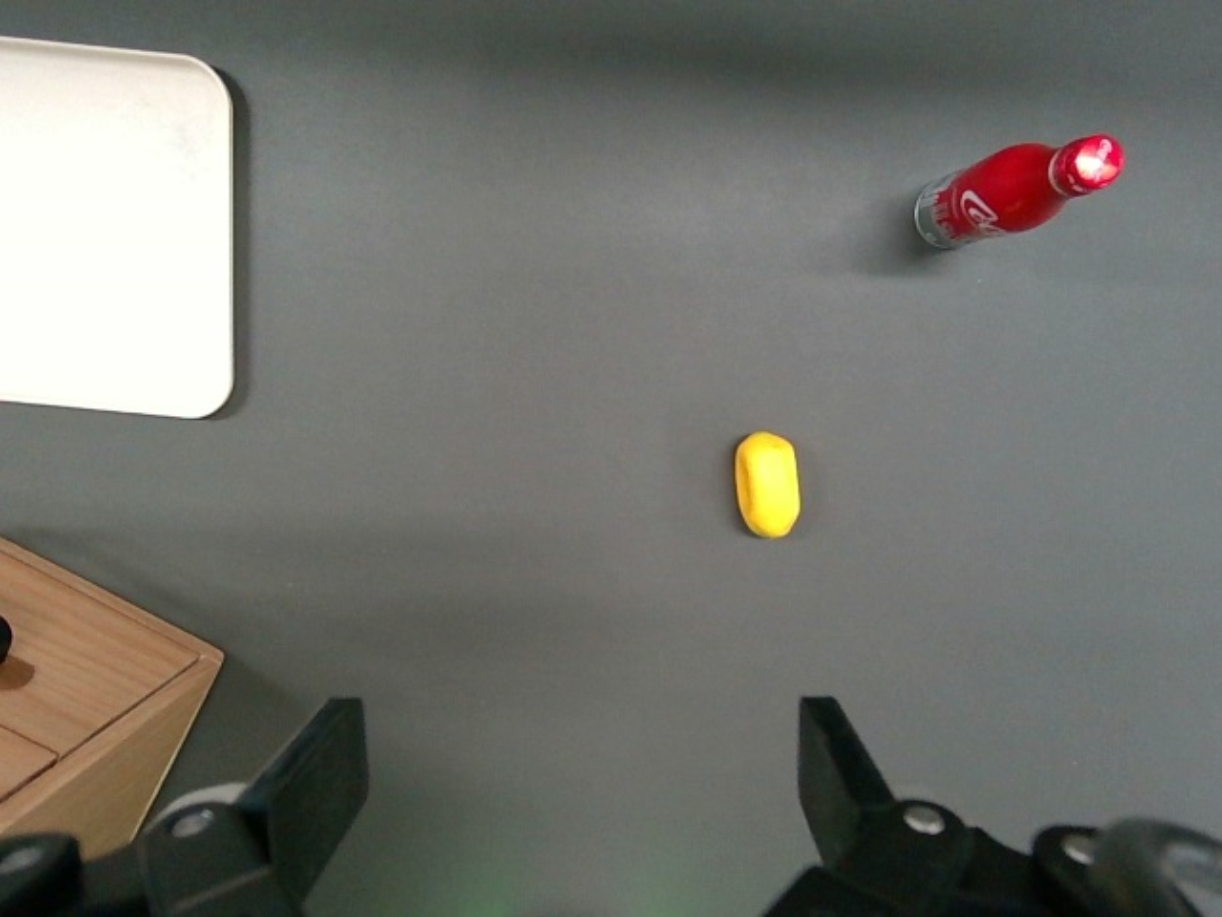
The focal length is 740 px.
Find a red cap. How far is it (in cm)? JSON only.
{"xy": [1089, 163], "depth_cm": 37.3}
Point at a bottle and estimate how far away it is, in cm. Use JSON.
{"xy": [1016, 190], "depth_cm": 42.4}
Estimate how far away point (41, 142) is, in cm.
54.6
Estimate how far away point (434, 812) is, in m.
0.645
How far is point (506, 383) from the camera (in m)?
0.577
